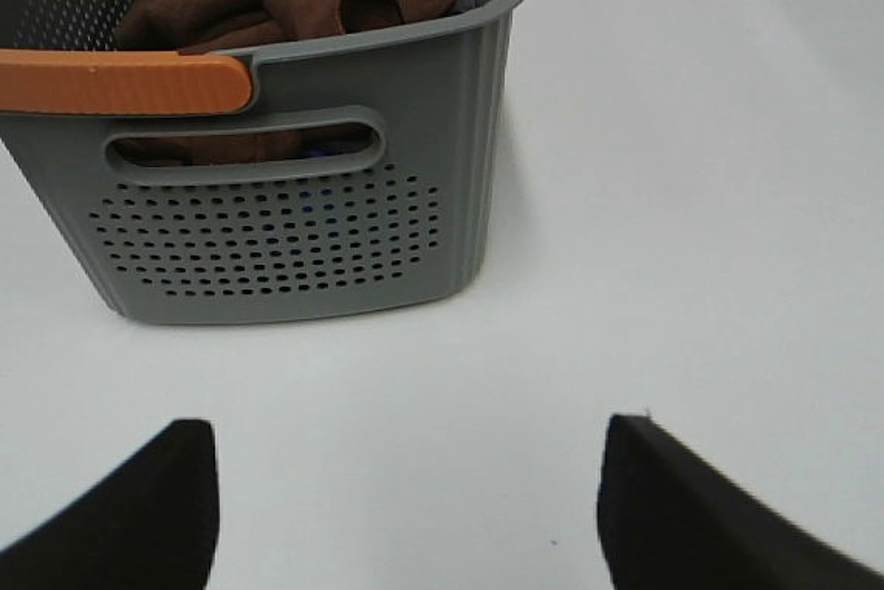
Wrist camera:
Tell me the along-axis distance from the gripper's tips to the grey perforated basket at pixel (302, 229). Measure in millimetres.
262 mm
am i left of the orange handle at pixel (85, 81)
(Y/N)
N
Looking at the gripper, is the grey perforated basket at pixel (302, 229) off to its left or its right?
Left
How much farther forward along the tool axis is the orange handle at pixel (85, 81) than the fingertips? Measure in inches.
8.1 in
